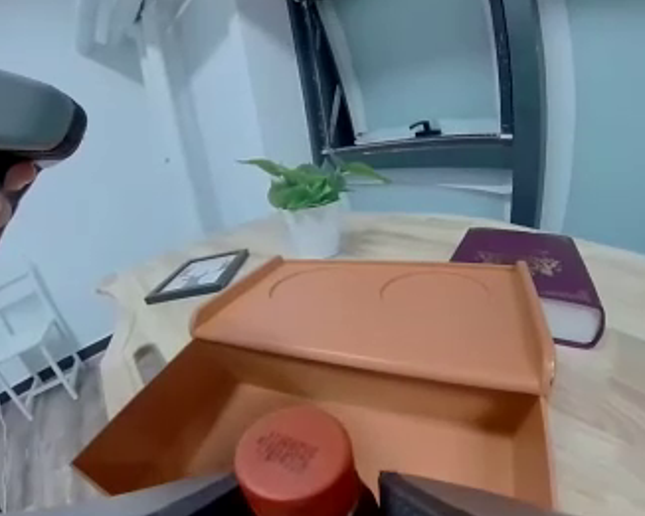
* **distant one of the open orange box @ (165, 412), the small bottle @ (295, 463):** The open orange box
* **farther target (the surface at (467, 301), the surface at (52, 416)):** The surface at (52, 416)
* **the surface at (481, 283) camera range:** 8.7 in
